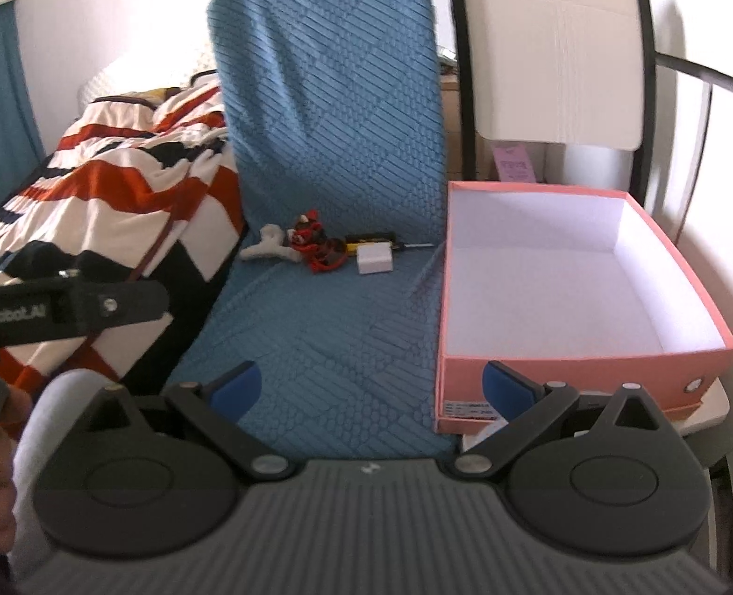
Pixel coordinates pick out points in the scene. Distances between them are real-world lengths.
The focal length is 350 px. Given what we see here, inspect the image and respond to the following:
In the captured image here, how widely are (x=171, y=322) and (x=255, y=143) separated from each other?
321mm

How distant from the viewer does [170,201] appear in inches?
18.34

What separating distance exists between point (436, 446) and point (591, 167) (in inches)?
38.75

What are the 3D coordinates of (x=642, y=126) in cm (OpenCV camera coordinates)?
(44.3, -26.9, 37.4)

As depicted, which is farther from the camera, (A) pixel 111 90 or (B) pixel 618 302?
(A) pixel 111 90

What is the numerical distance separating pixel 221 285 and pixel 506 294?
1.463 feet

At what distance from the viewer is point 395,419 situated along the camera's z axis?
1.159 feet

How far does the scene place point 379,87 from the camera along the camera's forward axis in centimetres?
43.9

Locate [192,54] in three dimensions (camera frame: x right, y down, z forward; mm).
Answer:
(-799, -1093, 1147)

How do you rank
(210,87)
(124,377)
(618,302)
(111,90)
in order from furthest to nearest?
(111,90) > (210,87) > (618,302) > (124,377)

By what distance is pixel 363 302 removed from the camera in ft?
1.646

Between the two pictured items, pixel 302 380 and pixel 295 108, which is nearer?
pixel 302 380

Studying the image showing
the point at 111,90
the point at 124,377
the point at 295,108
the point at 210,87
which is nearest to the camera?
the point at 124,377

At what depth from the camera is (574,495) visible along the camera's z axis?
0.144ft

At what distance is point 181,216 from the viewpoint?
1.554 feet

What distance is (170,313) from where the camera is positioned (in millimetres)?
437

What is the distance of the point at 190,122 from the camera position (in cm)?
71.9

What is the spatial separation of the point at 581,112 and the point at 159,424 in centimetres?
58.3

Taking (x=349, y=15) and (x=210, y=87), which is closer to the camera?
(x=349, y=15)

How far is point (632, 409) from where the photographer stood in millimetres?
69

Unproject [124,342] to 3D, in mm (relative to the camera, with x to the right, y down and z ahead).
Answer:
(-300, 58, 354)

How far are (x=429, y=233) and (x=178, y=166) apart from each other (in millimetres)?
484

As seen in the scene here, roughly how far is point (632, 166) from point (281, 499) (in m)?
0.657
